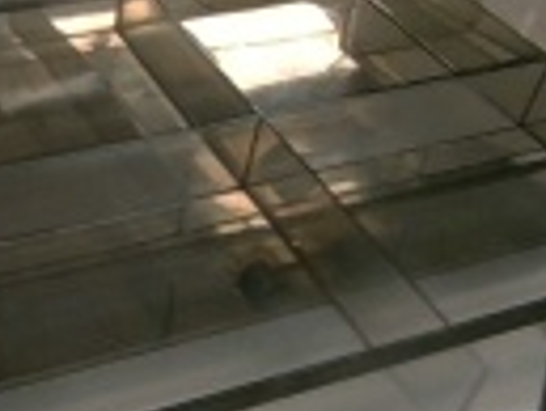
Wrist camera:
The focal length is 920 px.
pixel (205,129) vs pixel (433,247) nearer: pixel (205,129)
nearer of pixel (48,141) and pixel (31,396): pixel (48,141)
pixel (23,82) depth estimate: 18.1 cm
pixel (14,108) distance from lens: 18.3 cm
estimated 3D distance, pixel (433,247) to pixel (205,129): 9.8 cm
camera range to pixel (167,74): 20.0 cm
